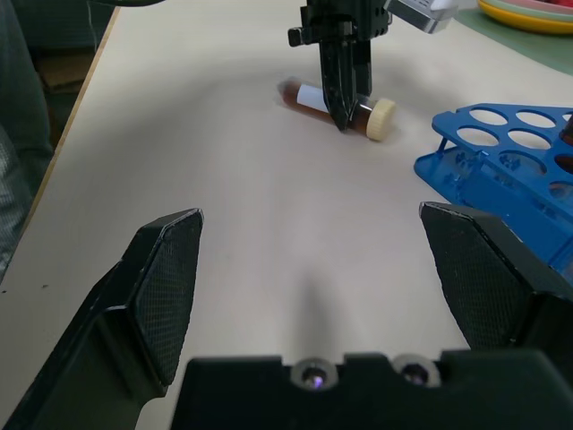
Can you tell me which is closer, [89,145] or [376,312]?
[376,312]

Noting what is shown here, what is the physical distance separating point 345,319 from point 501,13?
547 mm

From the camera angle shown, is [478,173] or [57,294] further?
[478,173]

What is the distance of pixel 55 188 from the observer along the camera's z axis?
23.7 cm

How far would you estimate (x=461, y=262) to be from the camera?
0.081 m

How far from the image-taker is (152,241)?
73mm

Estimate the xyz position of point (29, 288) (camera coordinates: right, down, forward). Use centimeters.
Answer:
(-13.3, 3.9, 18.1)

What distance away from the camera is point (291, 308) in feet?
0.587

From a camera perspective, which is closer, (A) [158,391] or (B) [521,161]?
(A) [158,391]

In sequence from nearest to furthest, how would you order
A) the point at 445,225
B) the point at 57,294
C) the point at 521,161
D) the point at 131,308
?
1. the point at 131,308
2. the point at 445,225
3. the point at 57,294
4. the point at 521,161

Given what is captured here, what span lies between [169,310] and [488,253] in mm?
67

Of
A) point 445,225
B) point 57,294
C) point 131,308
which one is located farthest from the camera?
point 57,294

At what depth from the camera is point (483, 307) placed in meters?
0.073

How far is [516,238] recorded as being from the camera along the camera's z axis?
71 mm

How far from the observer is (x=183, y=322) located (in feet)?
0.274

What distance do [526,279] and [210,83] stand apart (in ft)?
1.128

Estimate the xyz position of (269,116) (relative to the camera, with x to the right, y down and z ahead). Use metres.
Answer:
(-0.012, -0.086, 0.312)

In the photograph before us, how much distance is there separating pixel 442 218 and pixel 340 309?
0.103 m

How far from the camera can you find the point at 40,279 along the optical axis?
18.6 cm

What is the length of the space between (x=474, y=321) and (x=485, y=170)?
180 millimetres

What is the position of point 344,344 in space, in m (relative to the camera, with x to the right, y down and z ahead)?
(0.029, 0.062, 0.168)

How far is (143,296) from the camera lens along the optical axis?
64 mm

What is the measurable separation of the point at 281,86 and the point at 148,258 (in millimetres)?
280
